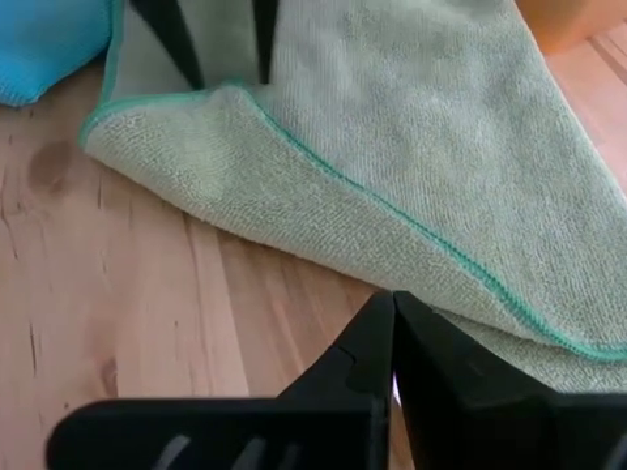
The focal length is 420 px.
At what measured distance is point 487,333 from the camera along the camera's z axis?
0.573ft

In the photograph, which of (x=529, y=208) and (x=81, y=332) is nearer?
(x=81, y=332)

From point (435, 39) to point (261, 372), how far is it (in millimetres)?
211

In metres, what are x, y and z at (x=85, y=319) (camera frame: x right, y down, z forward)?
(-0.088, 0.033, 0.173)

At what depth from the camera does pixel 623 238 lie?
0.189 m

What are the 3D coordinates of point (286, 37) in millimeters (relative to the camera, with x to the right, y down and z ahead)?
(-15, -115, 248)

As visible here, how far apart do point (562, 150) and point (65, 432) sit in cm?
23.4

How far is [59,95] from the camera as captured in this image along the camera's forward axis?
23.1 cm

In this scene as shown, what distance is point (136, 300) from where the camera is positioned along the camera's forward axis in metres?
0.177

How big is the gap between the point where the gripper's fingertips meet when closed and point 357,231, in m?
0.076

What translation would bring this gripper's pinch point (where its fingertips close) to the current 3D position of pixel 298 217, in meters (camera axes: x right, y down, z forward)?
(-0.027, -0.026, 0.078)

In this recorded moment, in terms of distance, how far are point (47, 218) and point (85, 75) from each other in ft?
0.299

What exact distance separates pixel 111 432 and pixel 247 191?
15.9 centimetres

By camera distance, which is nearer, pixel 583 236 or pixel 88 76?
pixel 583 236

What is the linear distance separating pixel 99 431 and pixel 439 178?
19.2 cm

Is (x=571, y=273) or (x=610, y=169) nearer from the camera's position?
(x=571, y=273)

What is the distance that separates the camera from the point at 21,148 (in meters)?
0.213

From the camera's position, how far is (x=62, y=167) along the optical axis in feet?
0.683

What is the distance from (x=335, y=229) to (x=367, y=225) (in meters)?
0.014

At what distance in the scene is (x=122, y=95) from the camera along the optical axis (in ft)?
0.729

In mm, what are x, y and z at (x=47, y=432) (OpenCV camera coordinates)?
(-90, 68, 153)

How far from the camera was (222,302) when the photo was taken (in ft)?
0.586

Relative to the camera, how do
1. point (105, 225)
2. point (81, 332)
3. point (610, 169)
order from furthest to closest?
point (610, 169), point (105, 225), point (81, 332)

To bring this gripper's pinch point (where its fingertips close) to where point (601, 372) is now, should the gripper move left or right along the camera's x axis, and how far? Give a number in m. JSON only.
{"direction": "right", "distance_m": 0.100}

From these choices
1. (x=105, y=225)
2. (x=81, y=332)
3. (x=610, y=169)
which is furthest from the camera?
(x=610, y=169)

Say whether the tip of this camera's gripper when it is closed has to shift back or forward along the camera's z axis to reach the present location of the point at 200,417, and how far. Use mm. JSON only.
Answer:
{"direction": "back", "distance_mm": 72}

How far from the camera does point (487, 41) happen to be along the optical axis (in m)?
0.244
